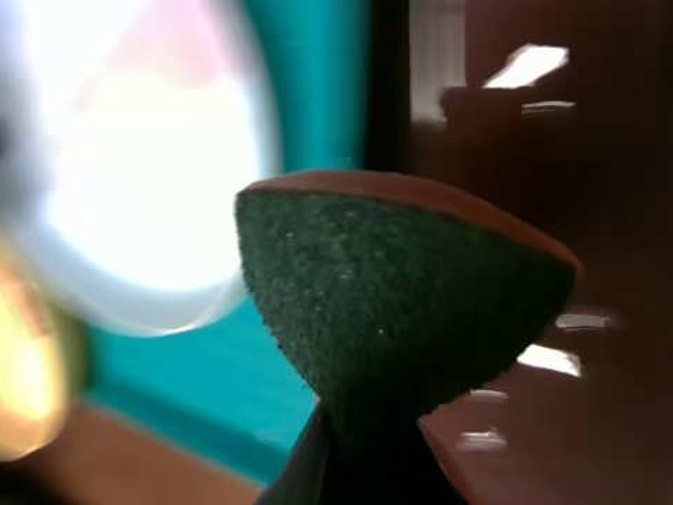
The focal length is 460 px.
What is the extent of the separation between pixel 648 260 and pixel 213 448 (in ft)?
0.788

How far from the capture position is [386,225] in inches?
2.61

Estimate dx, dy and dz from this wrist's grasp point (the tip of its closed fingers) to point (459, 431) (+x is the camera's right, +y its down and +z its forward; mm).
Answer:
(46, 39, 89)

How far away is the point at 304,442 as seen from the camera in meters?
0.071

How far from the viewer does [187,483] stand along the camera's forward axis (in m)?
0.305

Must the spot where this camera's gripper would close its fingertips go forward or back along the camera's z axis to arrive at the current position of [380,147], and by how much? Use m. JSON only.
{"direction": "forward", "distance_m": 0.056}

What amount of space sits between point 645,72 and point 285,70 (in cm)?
10.7

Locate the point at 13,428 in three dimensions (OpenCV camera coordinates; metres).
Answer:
(-0.220, 0.120, 0.320)

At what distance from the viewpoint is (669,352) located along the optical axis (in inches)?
5.27

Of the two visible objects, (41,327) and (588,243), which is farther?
(41,327)

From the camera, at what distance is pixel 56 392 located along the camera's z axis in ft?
0.942

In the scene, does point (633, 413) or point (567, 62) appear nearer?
point (567, 62)

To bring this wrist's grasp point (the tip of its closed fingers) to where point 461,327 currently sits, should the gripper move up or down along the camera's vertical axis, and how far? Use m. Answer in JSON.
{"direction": "up", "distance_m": 0.023}

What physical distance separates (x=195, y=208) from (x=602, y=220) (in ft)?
0.510

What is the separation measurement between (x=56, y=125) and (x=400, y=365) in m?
0.220

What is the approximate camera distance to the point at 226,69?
16.5 cm

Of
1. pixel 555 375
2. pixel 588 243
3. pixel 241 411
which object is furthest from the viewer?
pixel 241 411

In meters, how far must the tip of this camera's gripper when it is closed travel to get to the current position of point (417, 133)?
0.089

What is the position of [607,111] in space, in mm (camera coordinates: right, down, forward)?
(73, -38, 117)

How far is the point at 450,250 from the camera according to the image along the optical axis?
6.5 centimetres

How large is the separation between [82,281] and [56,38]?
123 mm

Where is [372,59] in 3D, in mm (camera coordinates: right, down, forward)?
(11, -60, 140)

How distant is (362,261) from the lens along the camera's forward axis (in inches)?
2.65

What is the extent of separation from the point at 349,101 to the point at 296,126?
2.3 cm

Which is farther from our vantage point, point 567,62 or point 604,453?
point 604,453

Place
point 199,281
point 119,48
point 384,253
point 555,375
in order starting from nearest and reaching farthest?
point 384,253 < point 555,375 < point 119,48 < point 199,281

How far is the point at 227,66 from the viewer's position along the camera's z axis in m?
0.164
